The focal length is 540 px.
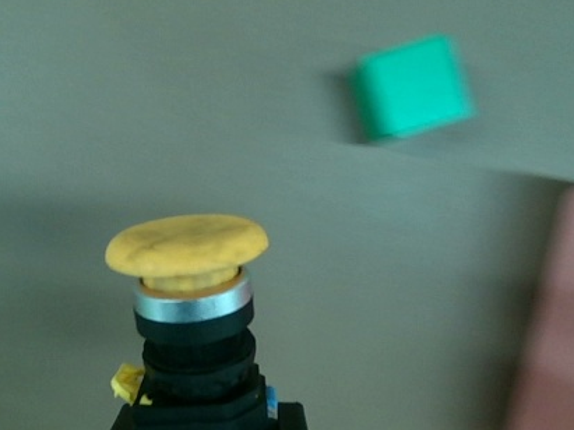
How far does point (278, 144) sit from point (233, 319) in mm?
251

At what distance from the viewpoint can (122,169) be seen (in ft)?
1.166

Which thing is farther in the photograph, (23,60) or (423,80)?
(23,60)

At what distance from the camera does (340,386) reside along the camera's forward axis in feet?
1.231

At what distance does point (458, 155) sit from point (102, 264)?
25.1cm

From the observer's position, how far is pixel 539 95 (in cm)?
37.6

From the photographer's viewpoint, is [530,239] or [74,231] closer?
[74,231]

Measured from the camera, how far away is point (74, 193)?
1.159 ft

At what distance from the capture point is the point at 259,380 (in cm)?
13.2

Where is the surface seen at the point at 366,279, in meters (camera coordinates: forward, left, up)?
(0.373, -0.054, -0.045)

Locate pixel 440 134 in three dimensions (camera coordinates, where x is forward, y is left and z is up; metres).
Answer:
(0.372, -0.102, 0.053)

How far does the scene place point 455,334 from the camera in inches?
14.93

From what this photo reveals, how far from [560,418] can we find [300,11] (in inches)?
11.84

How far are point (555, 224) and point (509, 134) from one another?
6.9 cm

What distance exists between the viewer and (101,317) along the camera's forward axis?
1.178 ft

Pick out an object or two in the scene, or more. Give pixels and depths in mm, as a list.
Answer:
- button (197, 356): 122 mm
- orange cap (187, 246): 118 mm

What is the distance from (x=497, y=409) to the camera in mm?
384

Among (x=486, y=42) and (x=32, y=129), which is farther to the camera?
(x=486, y=42)
